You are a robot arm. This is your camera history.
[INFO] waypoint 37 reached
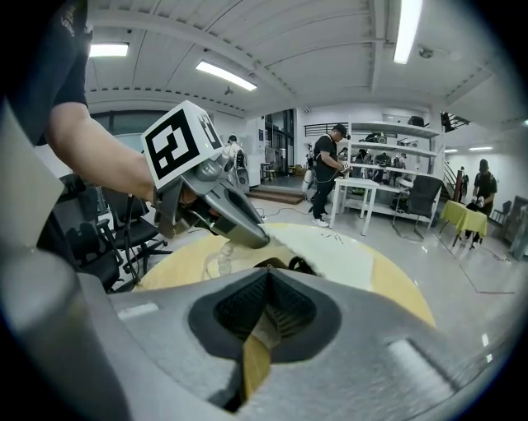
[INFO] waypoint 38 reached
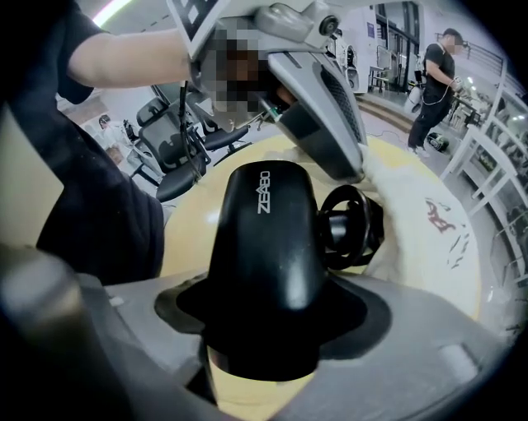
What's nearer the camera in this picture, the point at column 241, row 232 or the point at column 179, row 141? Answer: point at column 241, row 232
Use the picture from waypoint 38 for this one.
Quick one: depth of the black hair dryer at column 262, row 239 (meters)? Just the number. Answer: 0.09
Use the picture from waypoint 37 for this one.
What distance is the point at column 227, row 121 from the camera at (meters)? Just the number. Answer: 3.48
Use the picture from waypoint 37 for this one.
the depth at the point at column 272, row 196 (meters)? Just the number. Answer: 3.47
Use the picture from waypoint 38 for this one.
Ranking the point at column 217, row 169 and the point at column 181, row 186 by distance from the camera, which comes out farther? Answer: point at column 181, row 186
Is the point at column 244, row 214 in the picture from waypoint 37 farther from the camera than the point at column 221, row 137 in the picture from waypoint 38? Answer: nope
